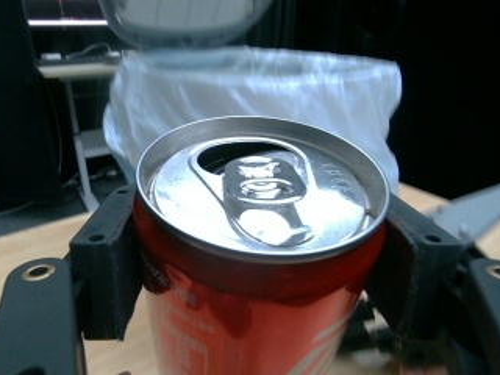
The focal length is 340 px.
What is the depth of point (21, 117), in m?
1.492
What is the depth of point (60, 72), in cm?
136.7
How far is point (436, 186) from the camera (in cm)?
106.3
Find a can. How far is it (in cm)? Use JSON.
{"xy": [260, 210], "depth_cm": 7.5}
